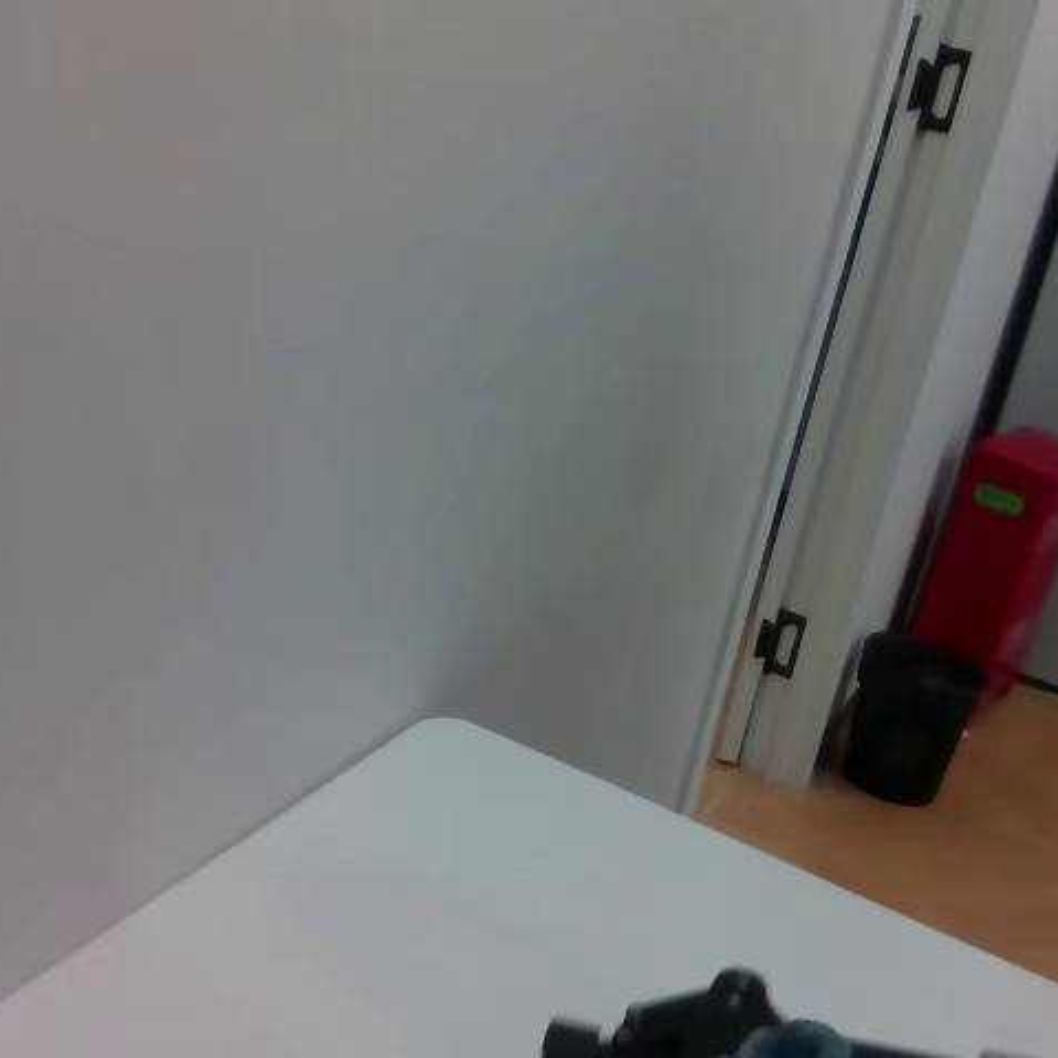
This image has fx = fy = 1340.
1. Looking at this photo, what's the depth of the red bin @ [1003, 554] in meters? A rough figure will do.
The red bin @ [1003, 554] sits about 2.7 m away.
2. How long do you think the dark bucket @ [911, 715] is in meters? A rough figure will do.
close to 0.3 m
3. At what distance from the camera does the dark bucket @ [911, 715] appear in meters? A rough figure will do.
Roughly 2.4 m.
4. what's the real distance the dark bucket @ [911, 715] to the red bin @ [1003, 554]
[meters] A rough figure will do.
Roughly 0.5 m in a straight line.
